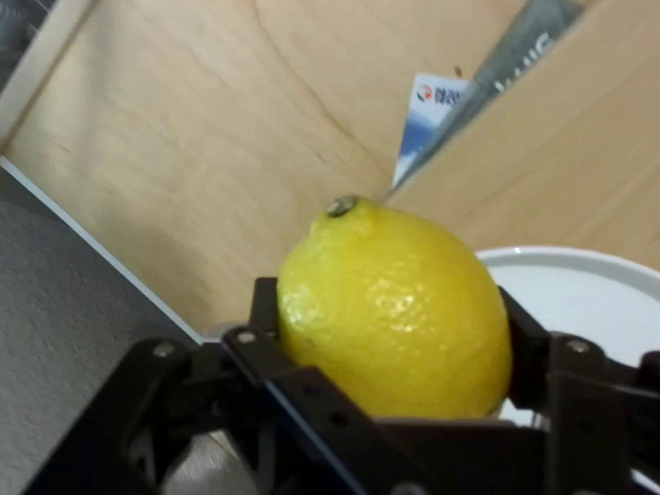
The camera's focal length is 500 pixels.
For this image, determine the depth of the spot at (547, 111). Roughly is fine. Tell me briefly. -> The spot at (547, 111) is at a depth of 269 millimeters.
For this image, determine the depth of the spot at (405, 352). Roughly is fine. Tell me briefly. -> The spot at (405, 352) is at a depth of 124 millimeters.
For this image, determine the depth of the spot at (602, 291). Roughly is fine. Tell me briefly. -> The spot at (602, 291) is at a depth of 287 millimeters.
For this image, determine the depth of the spot at (447, 121). Roughly is fine. Tell me briefly. -> The spot at (447, 121) is at a depth of 308 millimeters.
